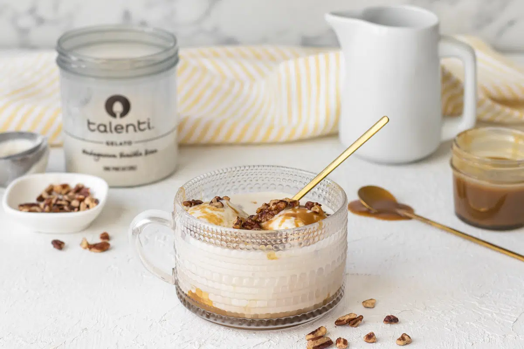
Q: the clear glass mug at (253, 255) how wide
(in millimeters) Format: JSON
A: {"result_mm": 99}
Q: The white ceramic pitcher at (398, 81): how wide? (in millimeters) Format: JSON
A: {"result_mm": 126}
